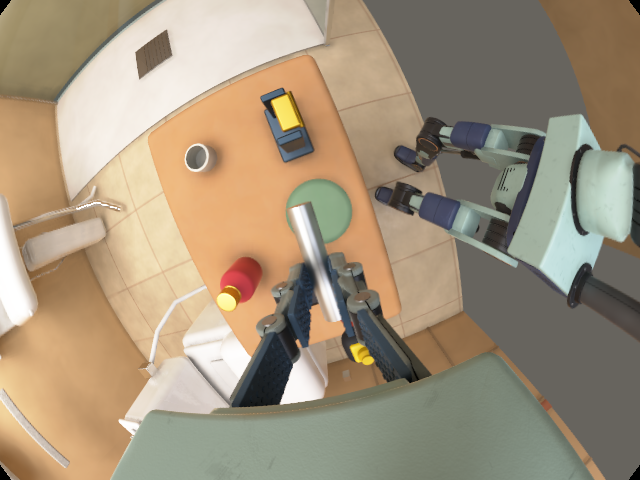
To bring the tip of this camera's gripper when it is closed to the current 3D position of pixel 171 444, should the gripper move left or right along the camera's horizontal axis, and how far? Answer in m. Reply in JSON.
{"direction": "left", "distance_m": 0.034}

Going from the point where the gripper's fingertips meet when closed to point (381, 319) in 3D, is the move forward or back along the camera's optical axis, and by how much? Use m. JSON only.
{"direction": "back", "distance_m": 0.069}

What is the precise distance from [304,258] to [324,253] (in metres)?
0.016

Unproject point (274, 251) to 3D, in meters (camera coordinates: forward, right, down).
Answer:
(0.452, -0.088, 0.022)

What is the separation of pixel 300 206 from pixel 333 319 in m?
0.097

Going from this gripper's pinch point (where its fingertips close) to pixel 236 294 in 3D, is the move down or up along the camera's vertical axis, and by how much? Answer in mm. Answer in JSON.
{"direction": "down", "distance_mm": 54}

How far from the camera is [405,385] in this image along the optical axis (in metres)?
0.039

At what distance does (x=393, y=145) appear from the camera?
45.29 inches

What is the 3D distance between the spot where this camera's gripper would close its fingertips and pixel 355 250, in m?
0.296

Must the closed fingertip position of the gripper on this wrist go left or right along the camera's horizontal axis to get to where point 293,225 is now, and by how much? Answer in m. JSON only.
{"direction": "left", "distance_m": 0.020}

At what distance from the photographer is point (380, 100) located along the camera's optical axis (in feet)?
3.558

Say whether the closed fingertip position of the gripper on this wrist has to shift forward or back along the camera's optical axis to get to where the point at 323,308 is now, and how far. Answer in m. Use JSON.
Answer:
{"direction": "forward", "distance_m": 0.022}

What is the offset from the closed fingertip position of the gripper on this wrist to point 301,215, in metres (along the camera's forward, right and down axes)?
(0.000, -0.014, -0.048)

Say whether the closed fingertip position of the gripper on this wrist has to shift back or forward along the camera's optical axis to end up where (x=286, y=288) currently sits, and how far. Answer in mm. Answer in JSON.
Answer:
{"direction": "back", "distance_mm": 24}

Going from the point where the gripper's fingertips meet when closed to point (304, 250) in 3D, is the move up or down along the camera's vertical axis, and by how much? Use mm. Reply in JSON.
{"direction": "up", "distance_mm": 23}

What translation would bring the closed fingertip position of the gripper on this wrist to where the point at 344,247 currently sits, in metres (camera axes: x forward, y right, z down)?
(0.285, 0.047, -0.016)

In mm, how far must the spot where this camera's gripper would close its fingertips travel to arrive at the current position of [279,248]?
294

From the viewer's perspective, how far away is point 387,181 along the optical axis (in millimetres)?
1201

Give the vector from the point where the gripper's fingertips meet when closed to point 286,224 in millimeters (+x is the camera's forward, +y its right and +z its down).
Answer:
(271, -63, -60)
